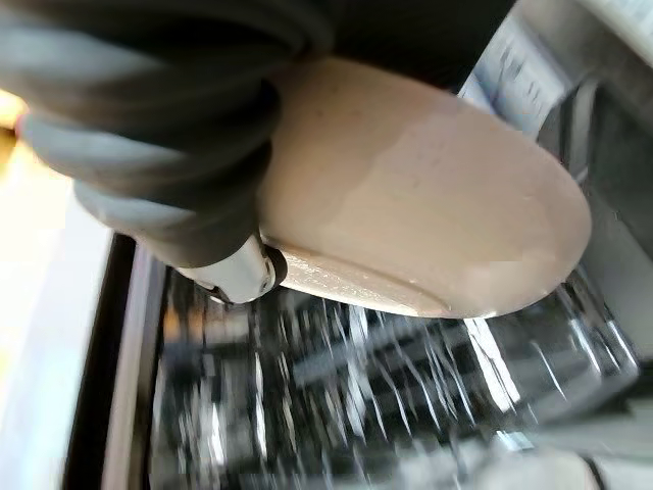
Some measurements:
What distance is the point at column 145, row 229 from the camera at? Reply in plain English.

In camera coordinates, the point at column 145, row 229 has a depth of 6.3 centimetres.

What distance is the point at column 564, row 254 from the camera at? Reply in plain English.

In camera coordinates, the point at column 564, row 254 has a depth of 11.0 centimetres.

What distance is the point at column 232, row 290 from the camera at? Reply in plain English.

In camera coordinates, the point at column 232, row 290 has a depth of 11.0 centimetres.

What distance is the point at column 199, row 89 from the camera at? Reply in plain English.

In camera coordinates, the point at column 199, row 89 has a depth of 4.5 centimetres.

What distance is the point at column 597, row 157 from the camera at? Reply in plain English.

In camera coordinates, the point at column 597, row 157 has a depth of 17.5 centimetres.

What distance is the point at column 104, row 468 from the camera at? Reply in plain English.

In camera coordinates, the point at column 104, row 468 has a depth of 15.4 centimetres.

